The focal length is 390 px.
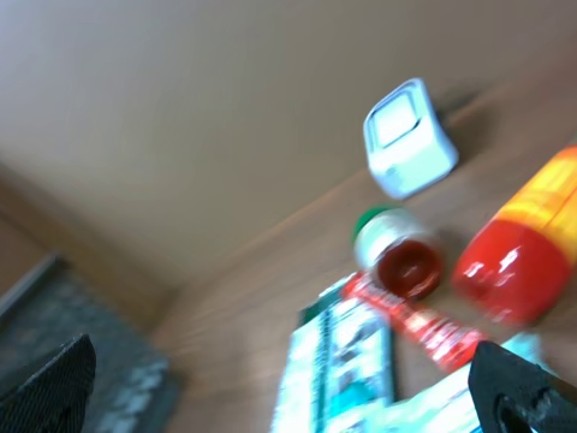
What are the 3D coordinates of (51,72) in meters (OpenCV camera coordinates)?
(-0.452, -0.273, 0.727)

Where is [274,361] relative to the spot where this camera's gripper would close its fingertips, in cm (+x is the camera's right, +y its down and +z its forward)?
(-1.5, 13.9, 37.2)

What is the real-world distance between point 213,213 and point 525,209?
0.686 metres

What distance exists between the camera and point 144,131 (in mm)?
760

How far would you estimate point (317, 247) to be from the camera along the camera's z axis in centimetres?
59.9

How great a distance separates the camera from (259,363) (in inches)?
19.26

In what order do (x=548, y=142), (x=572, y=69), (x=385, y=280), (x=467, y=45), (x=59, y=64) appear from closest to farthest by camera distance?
(x=385, y=280) < (x=548, y=142) < (x=572, y=69) < (x=467, y=45) < (x=59, y=64)

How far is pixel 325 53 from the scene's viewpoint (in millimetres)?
564

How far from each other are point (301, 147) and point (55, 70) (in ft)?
1.593

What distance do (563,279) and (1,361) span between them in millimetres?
576

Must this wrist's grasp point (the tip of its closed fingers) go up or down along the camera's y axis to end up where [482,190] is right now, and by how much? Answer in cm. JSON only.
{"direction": "up", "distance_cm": 6.1}

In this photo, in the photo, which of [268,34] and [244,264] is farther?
[244,264]

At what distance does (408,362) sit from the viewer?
1.031 ft

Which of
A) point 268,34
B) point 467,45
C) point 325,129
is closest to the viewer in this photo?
point 467,45

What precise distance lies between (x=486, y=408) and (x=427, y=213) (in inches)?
14.74

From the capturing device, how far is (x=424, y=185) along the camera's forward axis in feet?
1.568

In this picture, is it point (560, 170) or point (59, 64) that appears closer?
point (560, 170)

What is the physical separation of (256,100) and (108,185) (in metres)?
0.460

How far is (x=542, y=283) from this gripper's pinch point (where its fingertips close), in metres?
0.207

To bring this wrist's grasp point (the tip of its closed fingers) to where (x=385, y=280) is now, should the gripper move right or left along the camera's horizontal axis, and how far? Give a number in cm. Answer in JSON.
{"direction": "right", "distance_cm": 8.6}

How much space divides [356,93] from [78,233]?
32.71 inches

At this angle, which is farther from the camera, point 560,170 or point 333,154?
point 333,154

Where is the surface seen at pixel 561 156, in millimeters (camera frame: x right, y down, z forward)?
(197, -43, 282)

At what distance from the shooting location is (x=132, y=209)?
0.935 meters

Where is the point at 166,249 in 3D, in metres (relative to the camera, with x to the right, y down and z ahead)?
(-0.316, 0.086, 1.004)

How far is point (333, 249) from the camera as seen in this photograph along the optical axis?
1.819 ft

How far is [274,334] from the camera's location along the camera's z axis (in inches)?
20.14
